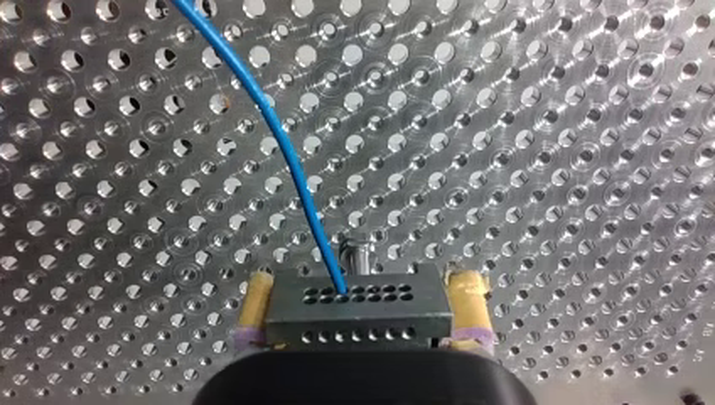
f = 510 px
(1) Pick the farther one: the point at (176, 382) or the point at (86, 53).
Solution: point at (176, 382)
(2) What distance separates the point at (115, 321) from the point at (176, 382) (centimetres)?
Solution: 5.3
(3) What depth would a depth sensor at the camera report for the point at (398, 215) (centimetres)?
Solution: 25.7
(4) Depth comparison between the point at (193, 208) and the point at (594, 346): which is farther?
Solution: point at (594, 346)
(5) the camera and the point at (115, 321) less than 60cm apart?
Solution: Yes
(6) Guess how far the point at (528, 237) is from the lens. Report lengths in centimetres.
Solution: 26.3
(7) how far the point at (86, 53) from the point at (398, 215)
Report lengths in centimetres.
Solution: 15.7
